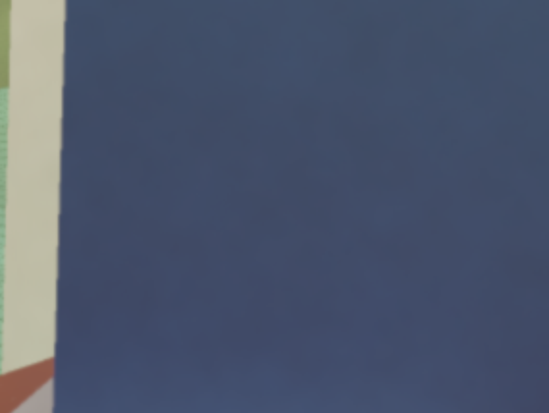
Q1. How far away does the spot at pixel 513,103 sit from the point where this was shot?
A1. 967mm

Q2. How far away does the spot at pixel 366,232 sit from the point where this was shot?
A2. 984mm

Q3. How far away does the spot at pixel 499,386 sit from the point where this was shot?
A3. 995mm

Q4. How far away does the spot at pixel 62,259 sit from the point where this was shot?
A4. 998mm

